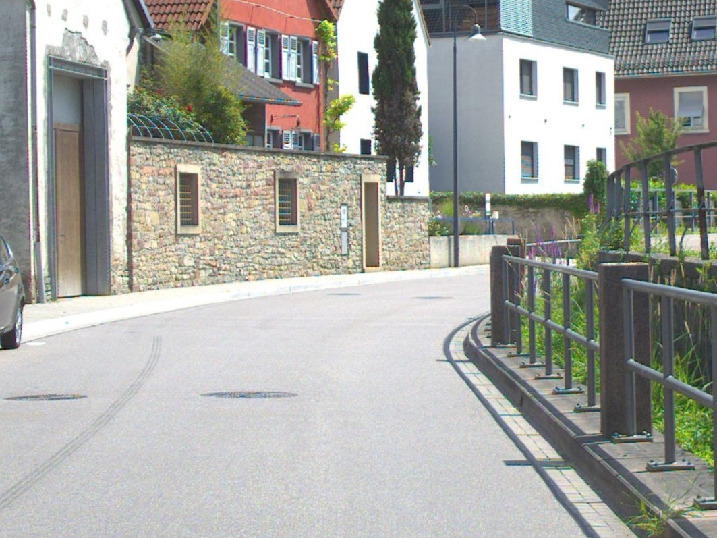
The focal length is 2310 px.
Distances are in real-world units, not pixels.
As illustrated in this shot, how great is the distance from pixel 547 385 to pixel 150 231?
999 inches

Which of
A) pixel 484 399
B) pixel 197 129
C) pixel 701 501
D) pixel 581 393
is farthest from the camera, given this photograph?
pixel 197 129

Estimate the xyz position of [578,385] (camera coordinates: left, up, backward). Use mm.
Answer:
(-1857, -978, -19514)

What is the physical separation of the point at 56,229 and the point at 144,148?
17.8ft

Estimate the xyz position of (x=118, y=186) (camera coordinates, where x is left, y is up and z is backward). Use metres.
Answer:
(4.46, 1.52, -43.08)

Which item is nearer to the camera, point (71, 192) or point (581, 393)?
point (581, 393)

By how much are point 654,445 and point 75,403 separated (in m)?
6.38

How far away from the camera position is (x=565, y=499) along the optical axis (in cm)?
1287

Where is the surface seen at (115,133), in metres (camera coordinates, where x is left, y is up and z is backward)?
(4.51, 2.50, -43.03)

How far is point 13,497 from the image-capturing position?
12.8 metres

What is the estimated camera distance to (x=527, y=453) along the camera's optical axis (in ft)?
50.5

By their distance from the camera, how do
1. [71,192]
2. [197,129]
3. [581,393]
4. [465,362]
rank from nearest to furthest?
[581,393] → [465,362] → [71,192] → [197,129]

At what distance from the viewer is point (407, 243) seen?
58.6m

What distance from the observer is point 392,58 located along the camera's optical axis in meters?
65.5

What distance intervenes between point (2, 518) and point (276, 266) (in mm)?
38953

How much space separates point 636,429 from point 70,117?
26.4 metres

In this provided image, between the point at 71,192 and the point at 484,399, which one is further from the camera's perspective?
the point at 71,192

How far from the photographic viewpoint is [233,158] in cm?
4863

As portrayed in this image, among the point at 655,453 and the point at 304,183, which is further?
the point at 304,183

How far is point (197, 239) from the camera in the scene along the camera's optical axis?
46610mm

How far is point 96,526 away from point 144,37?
32.9 m

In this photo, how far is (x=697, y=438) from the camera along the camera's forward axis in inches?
545

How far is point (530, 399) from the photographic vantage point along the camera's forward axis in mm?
20139
